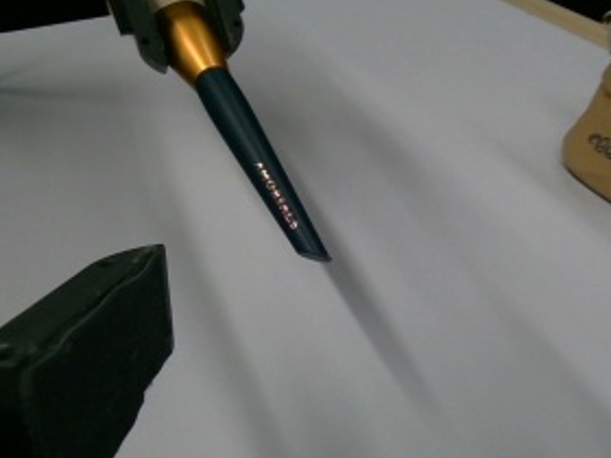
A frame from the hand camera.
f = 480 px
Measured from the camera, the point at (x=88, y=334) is 66 mm away.
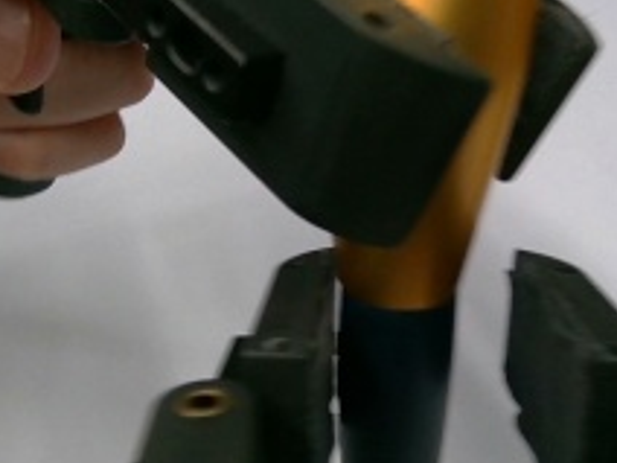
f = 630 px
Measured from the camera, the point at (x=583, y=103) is 338 mm away.
